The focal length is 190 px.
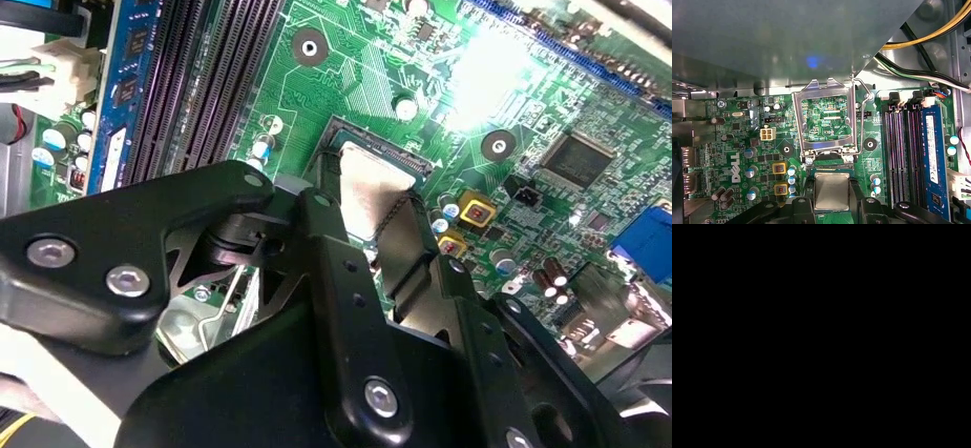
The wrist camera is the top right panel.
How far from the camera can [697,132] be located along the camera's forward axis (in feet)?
0.462

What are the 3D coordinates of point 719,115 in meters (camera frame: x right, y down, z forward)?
(-0.092, 0.001, 0.165)

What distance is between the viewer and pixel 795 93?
13.8 centimetres

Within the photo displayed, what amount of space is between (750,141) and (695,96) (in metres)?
0.068

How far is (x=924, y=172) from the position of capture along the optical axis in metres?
0.160

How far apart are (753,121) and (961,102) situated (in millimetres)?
197

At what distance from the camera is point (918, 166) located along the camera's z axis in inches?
6.33

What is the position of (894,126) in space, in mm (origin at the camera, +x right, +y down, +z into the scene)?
(65, 11, 165)

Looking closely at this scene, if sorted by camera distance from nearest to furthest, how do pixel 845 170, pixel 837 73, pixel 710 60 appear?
pixel 710 60, pixel 837 73, pixel 845 170

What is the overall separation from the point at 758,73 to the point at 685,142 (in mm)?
75

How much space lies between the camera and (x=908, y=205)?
10.5cm

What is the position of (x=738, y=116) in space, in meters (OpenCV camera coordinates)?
(-0.074, 0.002, 0.164)

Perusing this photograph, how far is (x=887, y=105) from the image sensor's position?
0.532ft

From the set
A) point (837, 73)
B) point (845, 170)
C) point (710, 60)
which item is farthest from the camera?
point (845, 170)

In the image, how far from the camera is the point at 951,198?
155 mm

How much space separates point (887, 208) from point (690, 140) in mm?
142

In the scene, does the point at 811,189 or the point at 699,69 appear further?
the point at 811,189

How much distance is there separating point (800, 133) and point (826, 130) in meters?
0.027

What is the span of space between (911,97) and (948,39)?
83mm

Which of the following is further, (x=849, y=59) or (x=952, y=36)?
(x=952, y=36)

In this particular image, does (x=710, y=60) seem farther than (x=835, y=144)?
No

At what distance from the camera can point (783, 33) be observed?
0.070 meters

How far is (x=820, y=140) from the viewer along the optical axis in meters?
0.167
